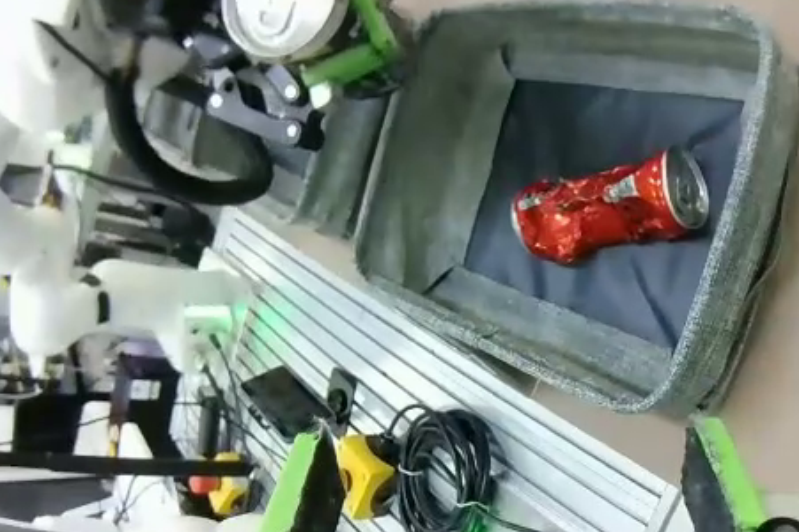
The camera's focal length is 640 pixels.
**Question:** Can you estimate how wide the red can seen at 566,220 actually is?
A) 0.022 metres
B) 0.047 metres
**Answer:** B

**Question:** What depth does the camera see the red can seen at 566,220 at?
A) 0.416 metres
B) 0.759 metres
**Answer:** A

